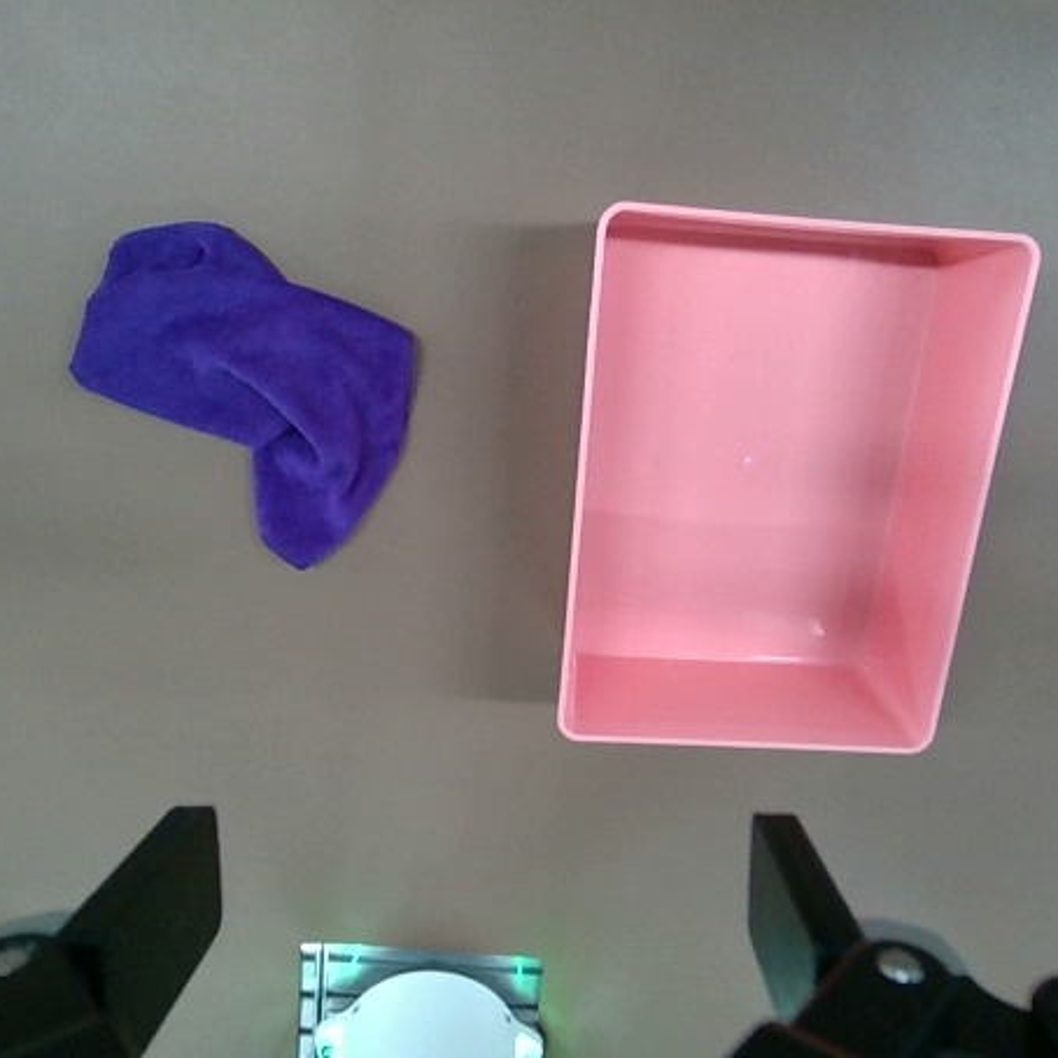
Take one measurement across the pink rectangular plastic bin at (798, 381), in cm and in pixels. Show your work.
Actual size ≈ 25.0 cm
Edges: (578, 468), (985, 502)
Size in the image = √((985 − 578)² + (502 − 468)²) = 408 px
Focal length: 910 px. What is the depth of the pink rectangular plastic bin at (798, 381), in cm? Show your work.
Distance = focal length × actual size ÷ size in the image = 910 × 25.0 ÷ 408 = 55.8 cm
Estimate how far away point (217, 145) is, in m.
0.54
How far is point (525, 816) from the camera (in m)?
0.69
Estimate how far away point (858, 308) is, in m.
0.58
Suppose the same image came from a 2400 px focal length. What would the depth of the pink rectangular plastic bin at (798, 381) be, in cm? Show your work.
Distance = focal length × actual size ÷ size in the image = 2400 × 25.0 ÷ 408 = 147.1 cm
